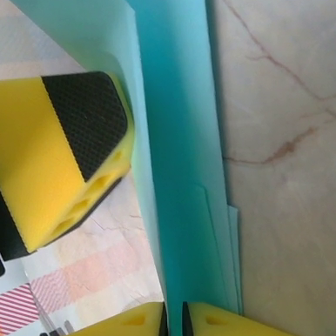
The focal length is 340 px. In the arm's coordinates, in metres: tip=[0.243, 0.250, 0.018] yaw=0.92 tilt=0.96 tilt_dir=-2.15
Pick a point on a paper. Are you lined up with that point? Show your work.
Paper: at (178, 154)
Where the gripper would land if it went straight down: (175, 319)
Error right in the image ≈ -0.007 m
Error up in the image ≈ 0.045 m
Image right, in the arm's axes = (cos(yaw), sin(yaw)) = (cos(0.92), sin(0.92)) = (0.606, 0.796)
Image up, in the arm's axes = (-sin(yaw), cos(yaw)) = (-0.796, 0.606)
Move = error right × image right + error up × image up = -0.007 × (0.606, 0.796) + 0.045 × (-0.796, 0.606) = (-0.040, 0.022) m
New position = tip + move = (0.243, 0.250) + (-0.040, 0.022) = (0.203, 0.272) m
Length of the move = √((-0.040)² + 0.022²) = 0.046 m
Lined up (within 0.02 m)? 0.046 ≥ 0.02, so no
